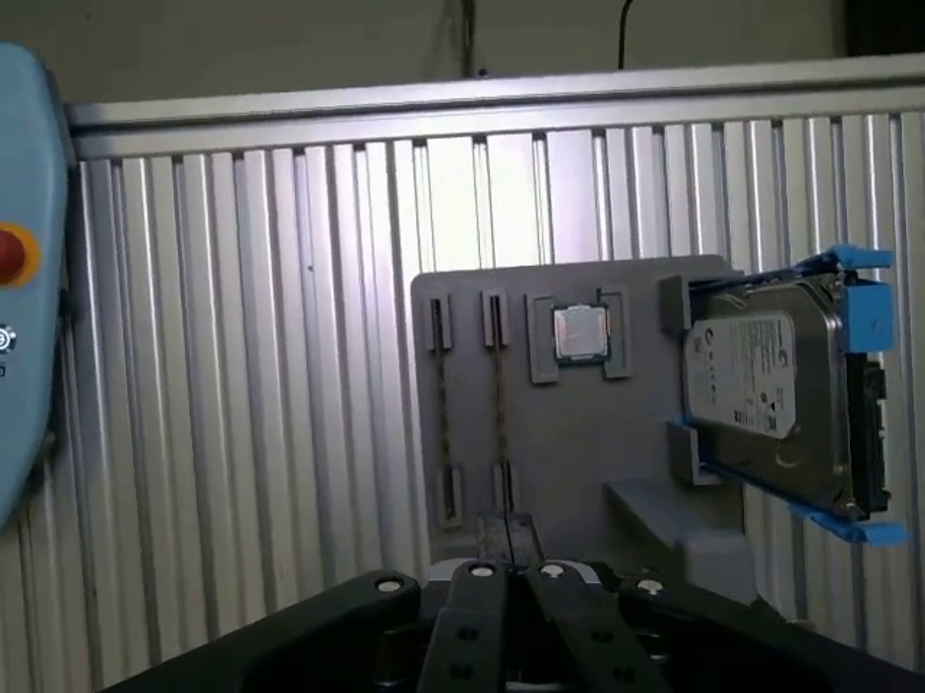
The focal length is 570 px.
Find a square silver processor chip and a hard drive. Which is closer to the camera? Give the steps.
Square silver processor chip: pixel (580, 325), depth ≈ 35.8 cm
Hard drive: pixel (785, 393), depth ≈ 25.9 cm
Compare the depths: 25.9 < 35.8
Answer: hard drive
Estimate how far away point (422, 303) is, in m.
0.365
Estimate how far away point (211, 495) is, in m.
0.373
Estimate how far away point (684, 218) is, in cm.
37.6
